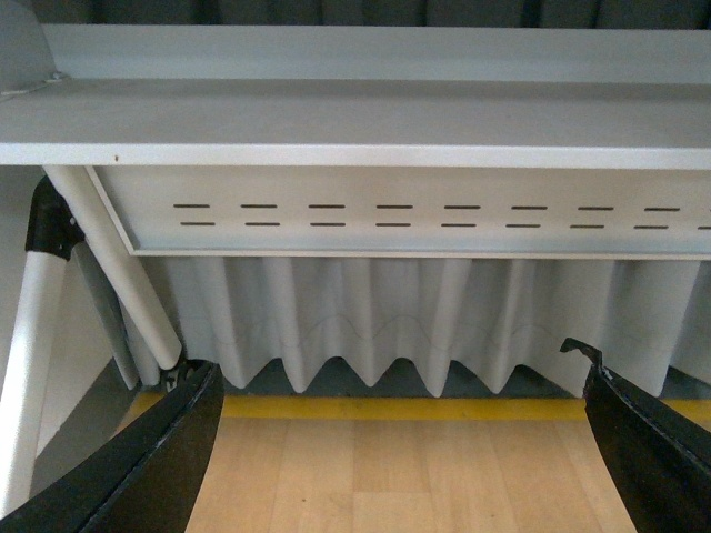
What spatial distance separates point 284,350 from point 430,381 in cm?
26.2

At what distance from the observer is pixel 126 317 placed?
0.735m

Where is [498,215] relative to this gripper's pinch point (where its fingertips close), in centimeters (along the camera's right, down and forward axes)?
(17.0, -9.3, 45.1)

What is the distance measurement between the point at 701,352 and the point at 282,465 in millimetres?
695

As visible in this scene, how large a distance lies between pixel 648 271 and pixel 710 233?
0.403 feet

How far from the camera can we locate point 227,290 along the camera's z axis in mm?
702

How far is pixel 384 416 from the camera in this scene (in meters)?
0.773

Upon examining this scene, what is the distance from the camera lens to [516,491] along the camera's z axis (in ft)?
2.175

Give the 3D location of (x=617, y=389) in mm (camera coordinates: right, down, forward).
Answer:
(52, 23, 87)

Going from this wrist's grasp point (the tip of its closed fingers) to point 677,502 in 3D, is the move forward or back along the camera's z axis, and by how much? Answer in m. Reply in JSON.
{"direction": "back", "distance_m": 0.029}

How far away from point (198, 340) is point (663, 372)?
75.1 cm

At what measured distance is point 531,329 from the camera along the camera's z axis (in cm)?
78.3

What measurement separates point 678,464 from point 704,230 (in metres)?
0.626

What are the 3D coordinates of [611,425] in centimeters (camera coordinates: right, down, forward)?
(5.1, 3.1, 8.8)

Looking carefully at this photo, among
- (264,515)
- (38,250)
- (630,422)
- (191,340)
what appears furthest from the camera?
(191,340)

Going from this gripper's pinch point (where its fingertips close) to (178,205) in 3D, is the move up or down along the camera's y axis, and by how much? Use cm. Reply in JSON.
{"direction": "up", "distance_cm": 10.3}

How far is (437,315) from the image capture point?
717 mm

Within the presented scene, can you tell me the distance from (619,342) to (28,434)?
2.739 feet

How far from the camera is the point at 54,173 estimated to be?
18.22 inches

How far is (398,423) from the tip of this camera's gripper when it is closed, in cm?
70.5

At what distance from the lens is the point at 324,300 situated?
2.468 feet

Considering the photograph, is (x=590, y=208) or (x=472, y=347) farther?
(x=472, y=347)

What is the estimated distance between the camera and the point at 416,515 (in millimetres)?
636

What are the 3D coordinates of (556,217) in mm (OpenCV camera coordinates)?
(250, -70, 550)

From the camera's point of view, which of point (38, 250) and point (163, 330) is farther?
point (163, 330)

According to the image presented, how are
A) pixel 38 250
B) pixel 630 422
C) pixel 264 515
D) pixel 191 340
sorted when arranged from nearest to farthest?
1. pixel 630 422
2. pixel 38 250
3. pixel 264 515
4. pixel 191 340

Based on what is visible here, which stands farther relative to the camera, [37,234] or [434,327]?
[434,327]
